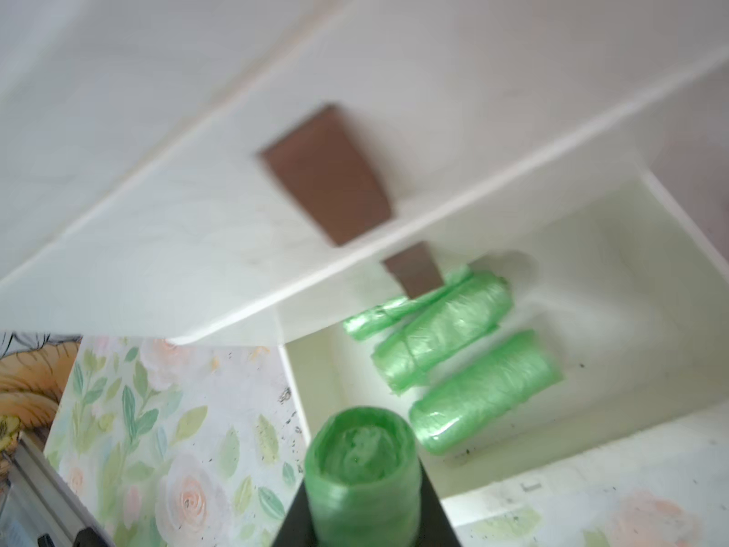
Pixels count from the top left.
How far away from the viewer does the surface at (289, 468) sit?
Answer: 284 millimetres
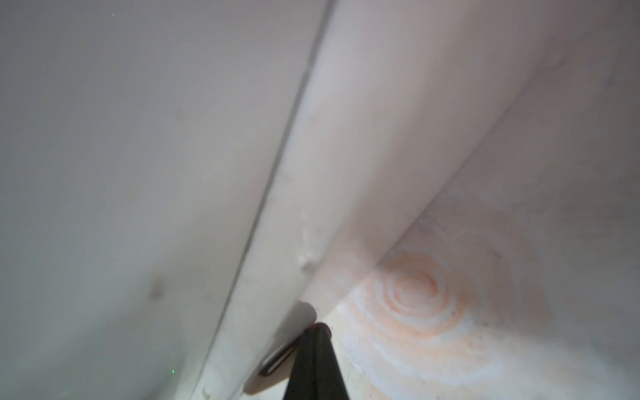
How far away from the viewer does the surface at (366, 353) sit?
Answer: 126 millimetres
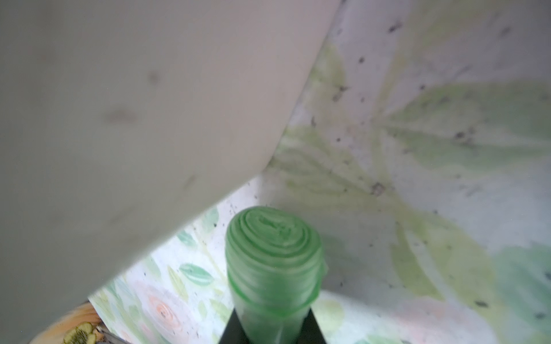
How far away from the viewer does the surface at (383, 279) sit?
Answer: 78 millimetres
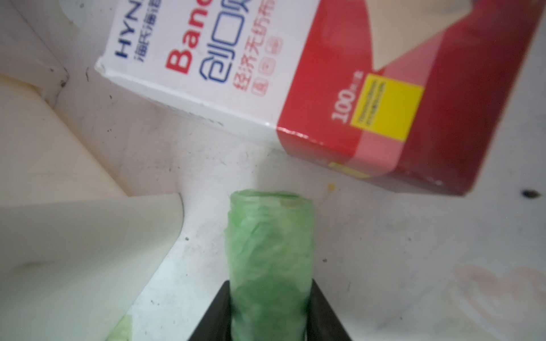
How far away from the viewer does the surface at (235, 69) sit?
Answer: 66 millimetres
